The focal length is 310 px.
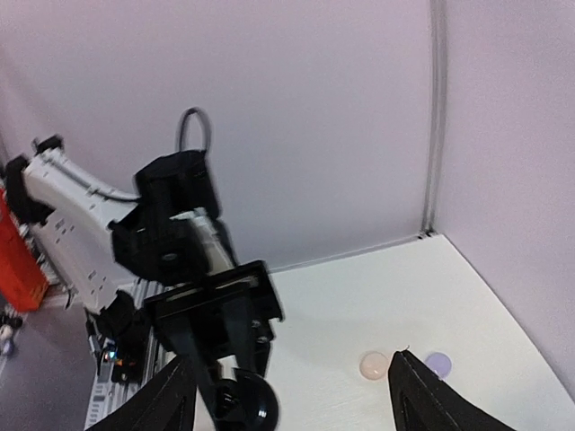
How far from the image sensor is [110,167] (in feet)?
1.923

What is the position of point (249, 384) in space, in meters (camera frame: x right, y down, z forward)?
(-0.021, 0.091, 0.146)

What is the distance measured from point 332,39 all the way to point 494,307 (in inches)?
25.03

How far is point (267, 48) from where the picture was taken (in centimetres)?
52.2

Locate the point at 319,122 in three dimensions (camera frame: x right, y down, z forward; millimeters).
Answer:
(64, -192, 619)

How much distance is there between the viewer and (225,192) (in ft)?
2.188

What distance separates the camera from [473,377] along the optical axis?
0.408 m

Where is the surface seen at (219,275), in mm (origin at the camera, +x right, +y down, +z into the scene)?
(-51, 44, 217)

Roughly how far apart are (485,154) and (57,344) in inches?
41.86

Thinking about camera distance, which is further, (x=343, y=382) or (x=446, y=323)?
(x=446, y=323)

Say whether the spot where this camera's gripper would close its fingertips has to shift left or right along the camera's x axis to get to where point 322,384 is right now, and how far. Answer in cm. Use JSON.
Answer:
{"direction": "right", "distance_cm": 5.6}

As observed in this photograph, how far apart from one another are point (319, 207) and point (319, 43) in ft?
1.222

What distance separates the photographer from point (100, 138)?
21.67 inches

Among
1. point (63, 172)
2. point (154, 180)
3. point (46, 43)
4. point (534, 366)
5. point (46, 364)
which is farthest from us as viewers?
point (46, 364)

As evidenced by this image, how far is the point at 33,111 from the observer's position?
481mm

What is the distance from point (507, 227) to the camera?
496 millimetres

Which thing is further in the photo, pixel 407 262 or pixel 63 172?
pixel 407 262

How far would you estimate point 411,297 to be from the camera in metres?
0.589

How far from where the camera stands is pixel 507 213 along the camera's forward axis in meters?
0.490

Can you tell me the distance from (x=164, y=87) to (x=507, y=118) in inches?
25.37

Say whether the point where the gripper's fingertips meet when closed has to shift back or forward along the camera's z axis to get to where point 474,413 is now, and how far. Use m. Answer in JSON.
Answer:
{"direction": "back", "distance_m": 0.041}

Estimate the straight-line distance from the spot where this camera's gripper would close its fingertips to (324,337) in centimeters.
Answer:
49.2

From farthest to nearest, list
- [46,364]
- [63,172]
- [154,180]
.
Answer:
[46,364] → [63,172] → [154,180]

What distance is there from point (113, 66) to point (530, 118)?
760mm

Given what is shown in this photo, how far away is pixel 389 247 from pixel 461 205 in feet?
0.680

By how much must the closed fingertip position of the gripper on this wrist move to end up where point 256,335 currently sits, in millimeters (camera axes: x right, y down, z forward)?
(-24, 34, 114)

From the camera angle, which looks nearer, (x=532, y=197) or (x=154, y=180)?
(x=154, y=180)
